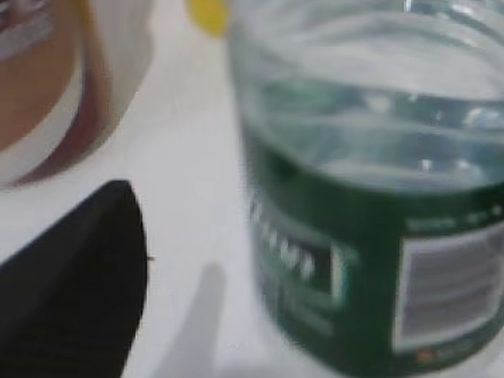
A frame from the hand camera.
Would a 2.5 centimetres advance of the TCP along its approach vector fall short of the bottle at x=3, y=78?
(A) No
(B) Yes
(B)
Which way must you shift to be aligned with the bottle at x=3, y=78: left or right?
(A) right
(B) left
(B)
